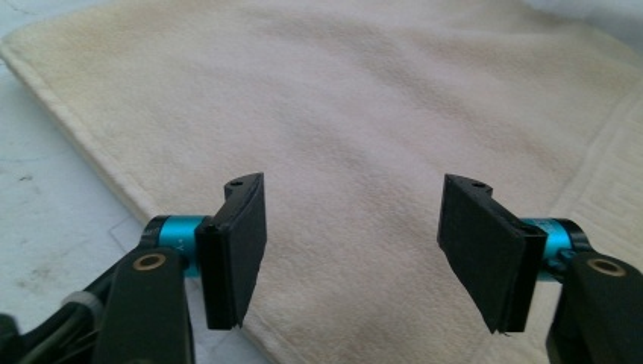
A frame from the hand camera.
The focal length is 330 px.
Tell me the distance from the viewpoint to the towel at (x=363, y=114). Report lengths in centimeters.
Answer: 20.2cm
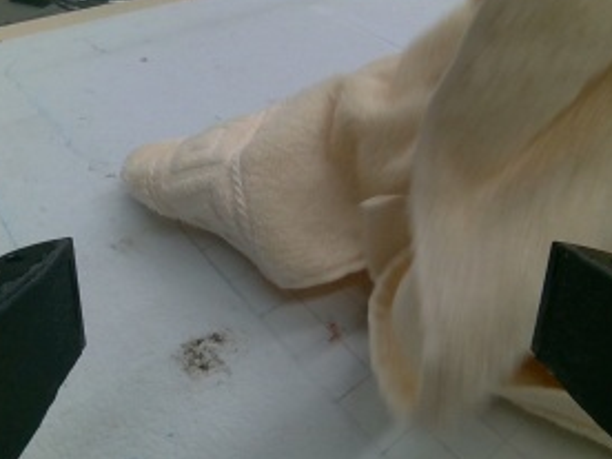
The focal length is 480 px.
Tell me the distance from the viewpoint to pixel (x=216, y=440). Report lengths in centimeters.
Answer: 16.7cm
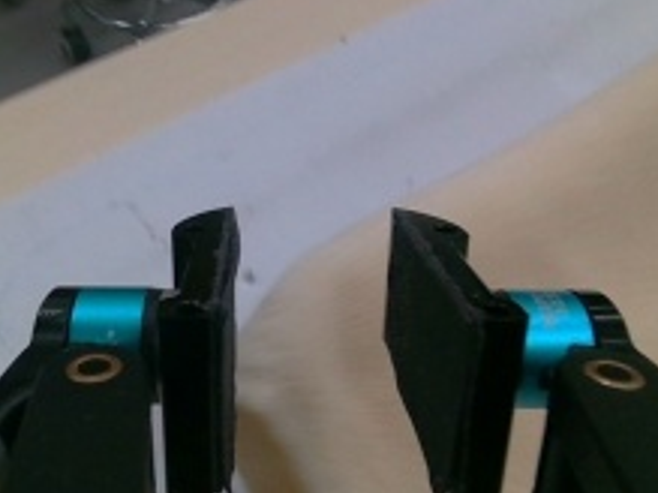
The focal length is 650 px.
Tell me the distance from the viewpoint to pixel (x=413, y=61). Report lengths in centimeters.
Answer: 33.2cm
